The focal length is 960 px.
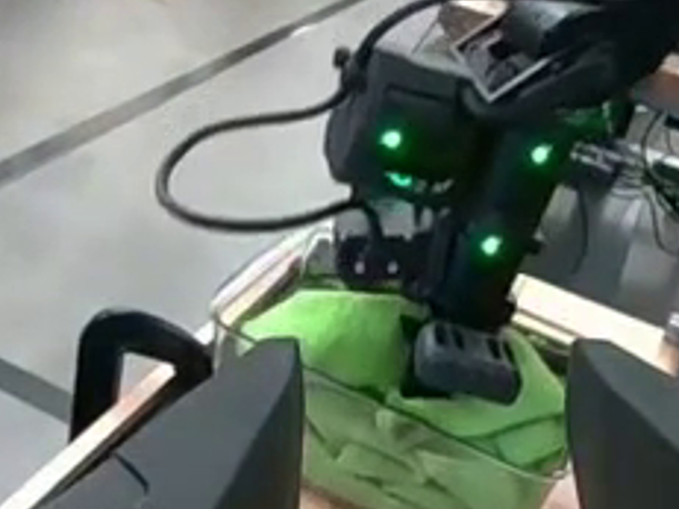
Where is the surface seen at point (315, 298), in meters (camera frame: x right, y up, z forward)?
(-0.015, -0.029, 0.636)

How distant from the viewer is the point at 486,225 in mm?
518

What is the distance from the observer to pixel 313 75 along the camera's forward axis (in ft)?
11.63

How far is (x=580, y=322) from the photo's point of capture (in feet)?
2.71

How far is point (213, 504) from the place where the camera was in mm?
67

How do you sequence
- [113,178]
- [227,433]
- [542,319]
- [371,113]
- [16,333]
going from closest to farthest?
[227,433] < [371,113] < [542,319] < [16,333] < [113,178]

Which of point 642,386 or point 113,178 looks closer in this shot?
point 642,386

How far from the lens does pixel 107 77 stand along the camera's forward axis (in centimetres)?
316.5

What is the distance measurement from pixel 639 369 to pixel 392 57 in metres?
0.41

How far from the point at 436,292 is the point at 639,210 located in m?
2.53

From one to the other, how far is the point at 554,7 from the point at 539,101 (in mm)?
52

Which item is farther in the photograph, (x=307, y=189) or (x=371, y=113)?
(x=307, y=189)

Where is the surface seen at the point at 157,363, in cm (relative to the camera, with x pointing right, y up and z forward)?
(-12.8, -7.6, 67.9)

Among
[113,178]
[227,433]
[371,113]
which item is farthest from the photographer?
[113,178]

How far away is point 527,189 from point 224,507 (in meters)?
0.46

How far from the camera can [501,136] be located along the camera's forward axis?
1.637ft

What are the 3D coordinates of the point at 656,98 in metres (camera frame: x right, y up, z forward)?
(0.545, 0.268, 1.613)

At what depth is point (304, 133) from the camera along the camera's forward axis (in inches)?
122.84

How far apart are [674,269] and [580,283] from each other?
0.37m

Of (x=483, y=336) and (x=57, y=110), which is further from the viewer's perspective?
(x=57, y=110)

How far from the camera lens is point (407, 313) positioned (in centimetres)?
57.0

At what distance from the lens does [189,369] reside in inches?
25.92

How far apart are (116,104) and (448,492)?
2626 mm
